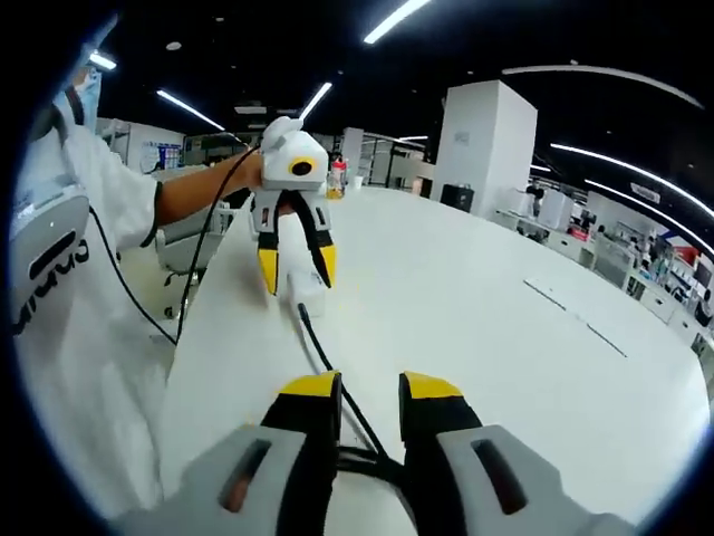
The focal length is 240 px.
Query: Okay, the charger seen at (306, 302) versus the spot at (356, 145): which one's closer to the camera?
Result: the charger seen at (306, 302)
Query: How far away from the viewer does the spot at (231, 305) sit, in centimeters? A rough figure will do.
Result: 24 cm
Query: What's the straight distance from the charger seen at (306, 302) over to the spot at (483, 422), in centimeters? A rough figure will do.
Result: 20 cm
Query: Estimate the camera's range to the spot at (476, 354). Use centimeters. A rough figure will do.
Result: 22 cm
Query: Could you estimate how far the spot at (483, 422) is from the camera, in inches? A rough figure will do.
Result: 6 in
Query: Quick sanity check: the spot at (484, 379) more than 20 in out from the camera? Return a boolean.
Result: false
